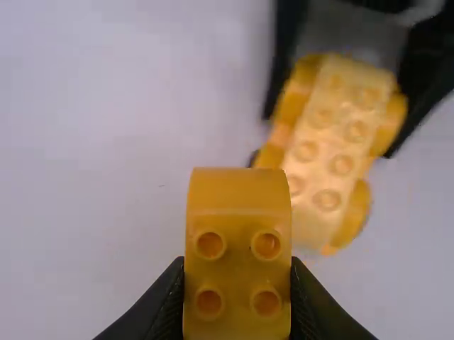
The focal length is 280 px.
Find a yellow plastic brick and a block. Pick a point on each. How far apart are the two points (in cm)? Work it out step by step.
Yellow plastic brick: at (238, 214), depth ≈ 8.4 cm
Block: at (339, 116), depth ≈ 12.1 cm
Difference across the image ≈ 5.8 cm
Depth difference = 12.1 - 8.4 = 3.7 cm
Total distance = sqrt(difference across the image^2 + depth difference^2) = sqrt(5.8^2 + 3.7^2) = 6.9 cm
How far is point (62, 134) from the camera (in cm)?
17.2
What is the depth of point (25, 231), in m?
0.167
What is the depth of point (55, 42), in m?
0.179
